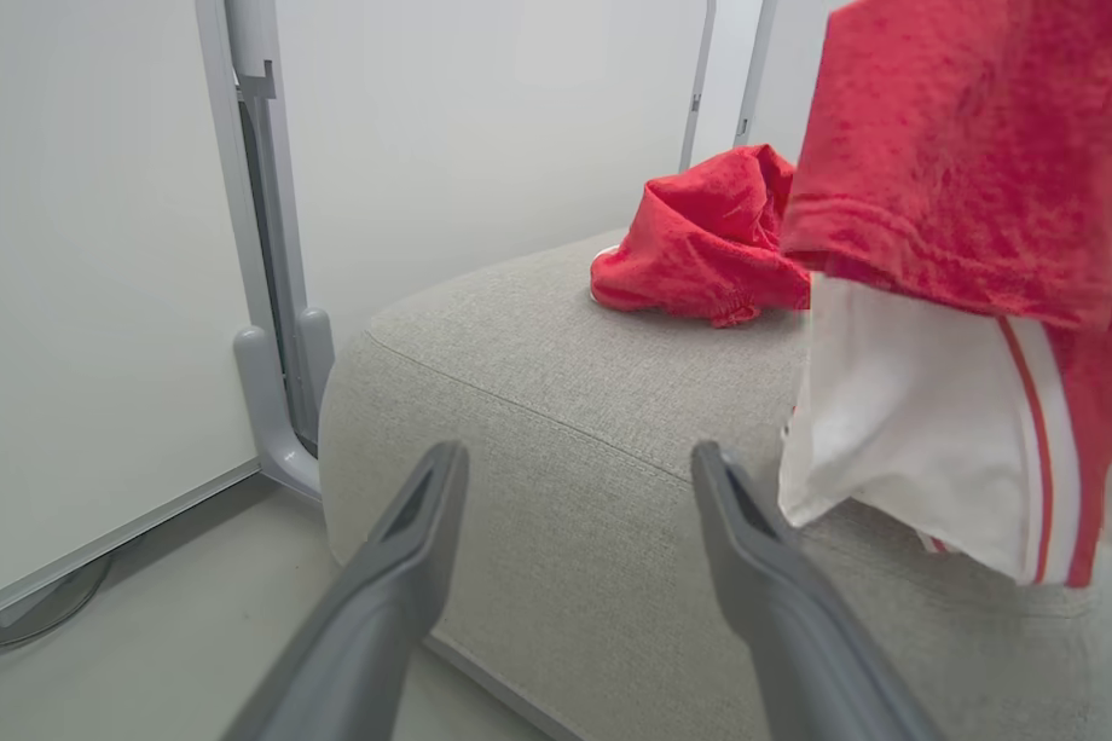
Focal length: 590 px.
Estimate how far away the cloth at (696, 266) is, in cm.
39.7
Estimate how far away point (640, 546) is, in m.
0.322
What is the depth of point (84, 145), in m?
0.451
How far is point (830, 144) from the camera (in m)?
0.186
